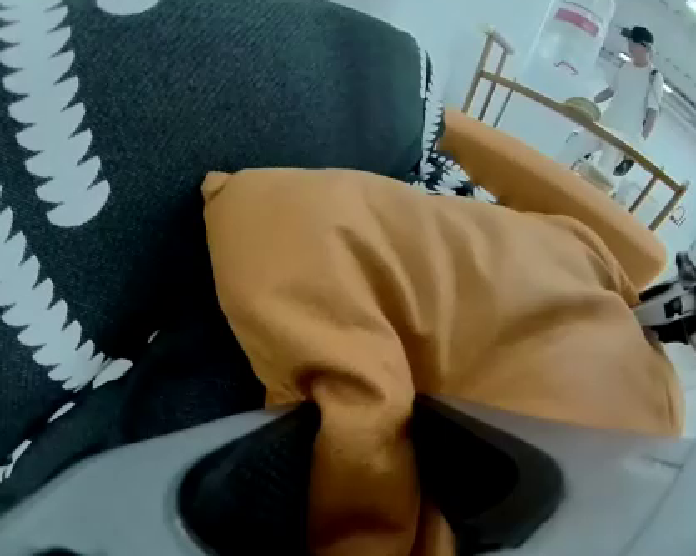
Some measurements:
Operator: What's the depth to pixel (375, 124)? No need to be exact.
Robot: Pixel (375, 124) has a depth from the camera of 12 inches.
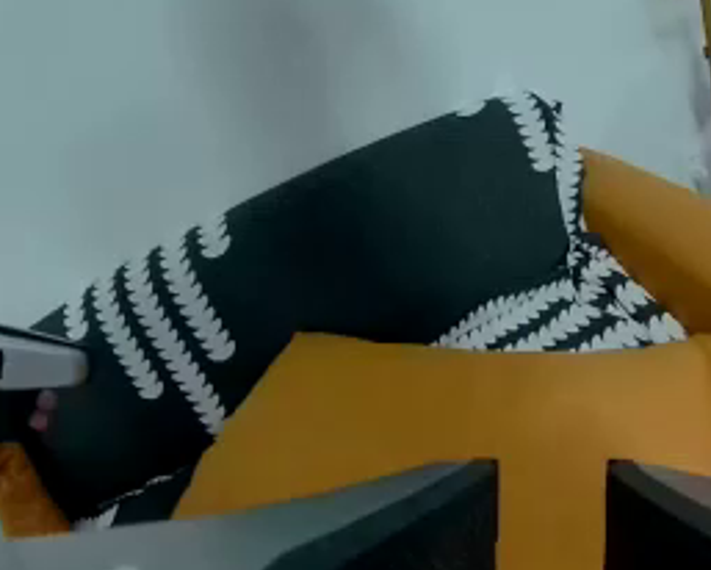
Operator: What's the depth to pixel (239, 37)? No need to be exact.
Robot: Pixel (239, 37) has a depth from the camera of 20 inches.
